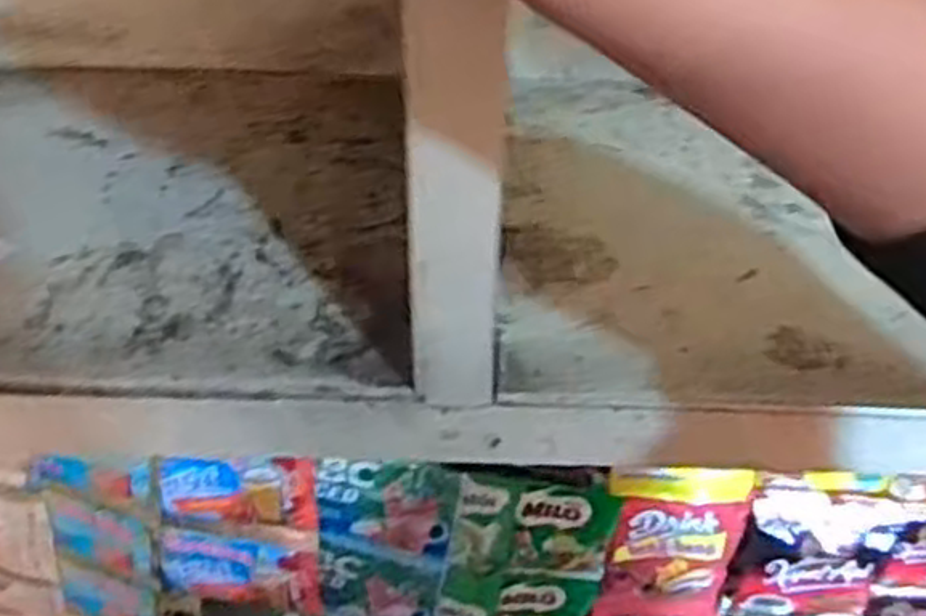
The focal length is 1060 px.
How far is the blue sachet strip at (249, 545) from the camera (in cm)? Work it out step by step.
Opposite edges: (158, 535), (318, 535)
True size ≈ 10.6 cm
Size in the image = 318 - 158 = 160 px
Depth = focal length · true size / size in the image = 1060 · 10.6 / 160 = 70.2 cm
